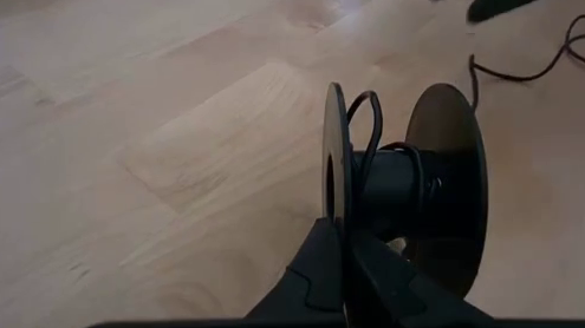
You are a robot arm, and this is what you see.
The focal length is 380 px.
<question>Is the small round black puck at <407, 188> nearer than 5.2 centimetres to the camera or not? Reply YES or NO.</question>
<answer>NO.</answer>
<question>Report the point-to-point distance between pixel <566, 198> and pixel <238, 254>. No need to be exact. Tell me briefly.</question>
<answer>Around 15 centimetres, point to point.</answer>
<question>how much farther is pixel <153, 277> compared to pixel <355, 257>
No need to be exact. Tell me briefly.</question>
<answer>Close to 5 centimetres.</answer>
